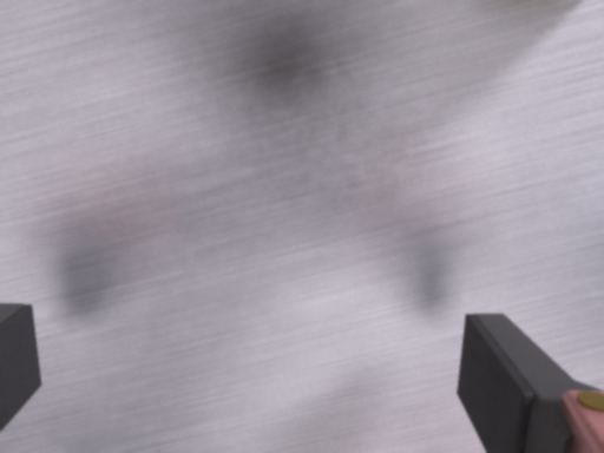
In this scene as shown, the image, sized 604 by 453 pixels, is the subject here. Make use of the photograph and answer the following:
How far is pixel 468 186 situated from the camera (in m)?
0.117

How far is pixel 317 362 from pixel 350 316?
0.048ft

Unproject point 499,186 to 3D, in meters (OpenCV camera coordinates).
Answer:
(0.044, -0.009, 0.117)

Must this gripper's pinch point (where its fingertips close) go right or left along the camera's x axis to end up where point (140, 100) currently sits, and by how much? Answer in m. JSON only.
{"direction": "left", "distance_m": 0.023}

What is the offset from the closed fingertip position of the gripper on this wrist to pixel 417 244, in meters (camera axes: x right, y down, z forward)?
(0.038, -0.022, 0.011)

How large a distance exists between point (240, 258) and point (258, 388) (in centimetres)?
3.5

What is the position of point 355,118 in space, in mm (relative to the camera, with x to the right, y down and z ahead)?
(12, -23, 112)

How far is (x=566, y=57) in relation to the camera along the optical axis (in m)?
0.109

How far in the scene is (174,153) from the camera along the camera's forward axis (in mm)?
113

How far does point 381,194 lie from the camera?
0.117 m

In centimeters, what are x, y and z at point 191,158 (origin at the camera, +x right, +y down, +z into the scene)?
(-2.4, -1.5, 11.3)

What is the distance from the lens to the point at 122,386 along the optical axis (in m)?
0.130

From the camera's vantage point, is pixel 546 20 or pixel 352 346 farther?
pixel 352 346

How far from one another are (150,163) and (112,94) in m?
0.016

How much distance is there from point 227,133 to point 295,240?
28 mm

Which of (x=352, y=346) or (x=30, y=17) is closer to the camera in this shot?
(x=30, y=17)

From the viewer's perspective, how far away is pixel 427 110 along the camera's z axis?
11.2 cm

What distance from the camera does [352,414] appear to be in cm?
13.4

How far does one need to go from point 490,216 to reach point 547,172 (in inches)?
0.61

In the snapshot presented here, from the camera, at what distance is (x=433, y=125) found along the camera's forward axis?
4.44 inches

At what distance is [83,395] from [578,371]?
0.409 ft

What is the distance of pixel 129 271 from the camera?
0.121 metres

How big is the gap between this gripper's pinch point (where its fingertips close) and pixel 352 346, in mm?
30
